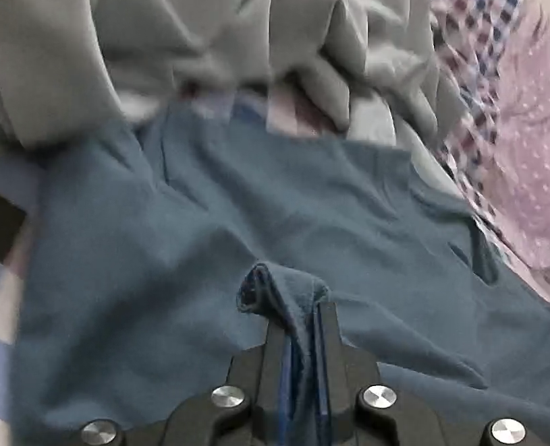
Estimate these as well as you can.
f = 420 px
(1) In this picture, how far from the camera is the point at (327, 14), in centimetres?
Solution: 26.1 cm
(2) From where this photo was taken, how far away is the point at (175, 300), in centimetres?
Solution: 14.7 cm
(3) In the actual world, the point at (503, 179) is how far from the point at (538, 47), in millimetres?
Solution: 334 mm
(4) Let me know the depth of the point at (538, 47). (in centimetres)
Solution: 67.2 cm
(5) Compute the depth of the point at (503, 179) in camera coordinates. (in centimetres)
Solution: 61.6 cm
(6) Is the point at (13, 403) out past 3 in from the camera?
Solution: yes
